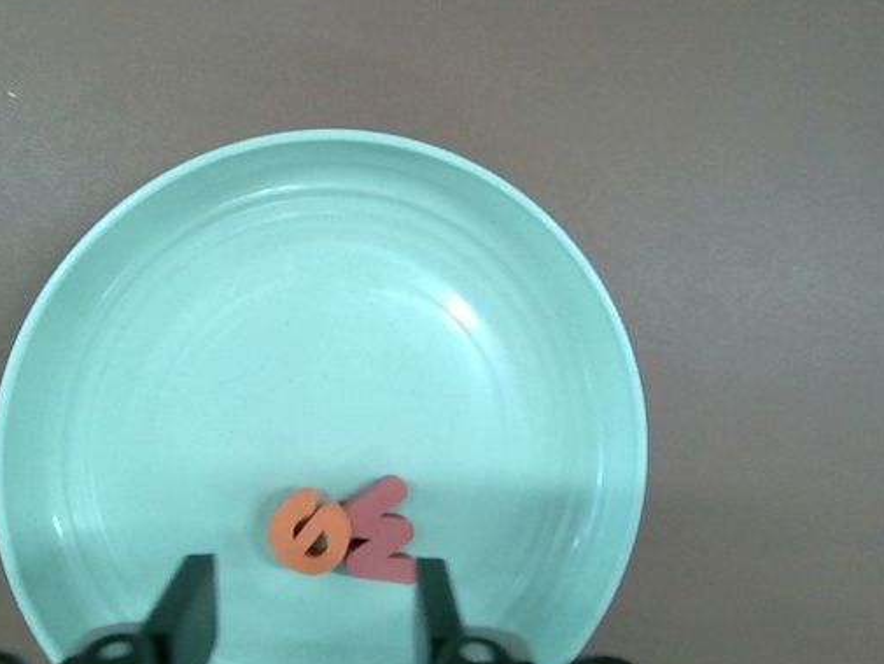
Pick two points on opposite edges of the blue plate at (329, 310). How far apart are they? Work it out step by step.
Physical size ≈ 19.7 cm
Edges: (22, 607), (602, 290)
Apparent size = √((602 - 22)² + (607 - 290)²) = 661 px
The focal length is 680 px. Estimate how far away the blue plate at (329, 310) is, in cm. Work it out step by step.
Distance from the camera = focal length × physical size / apparent size = 680 × 19.7 / 661 = 20.3 cm
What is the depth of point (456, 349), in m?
0.229
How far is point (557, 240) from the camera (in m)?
0.213
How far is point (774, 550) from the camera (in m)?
0.257
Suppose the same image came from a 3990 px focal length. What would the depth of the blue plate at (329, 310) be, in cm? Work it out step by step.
Distance from the camera = focal length × physical size / apparent size = 3990 × 19.7 / 661 = 118.9 cm
